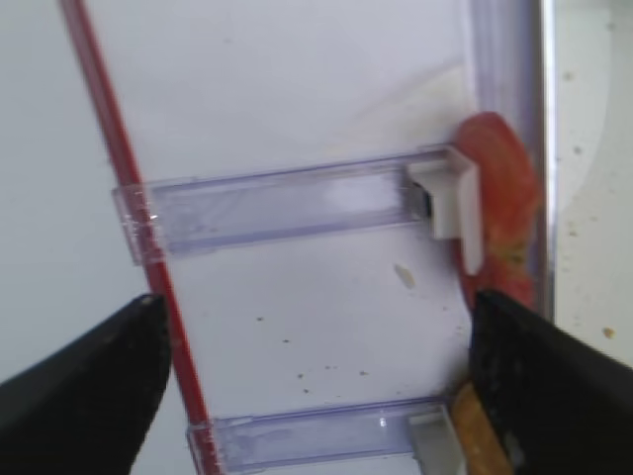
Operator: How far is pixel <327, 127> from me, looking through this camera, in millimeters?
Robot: 219
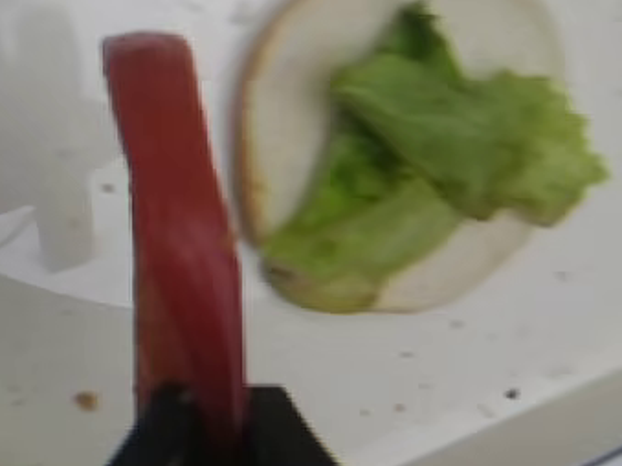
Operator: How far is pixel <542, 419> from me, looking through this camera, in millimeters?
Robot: 290
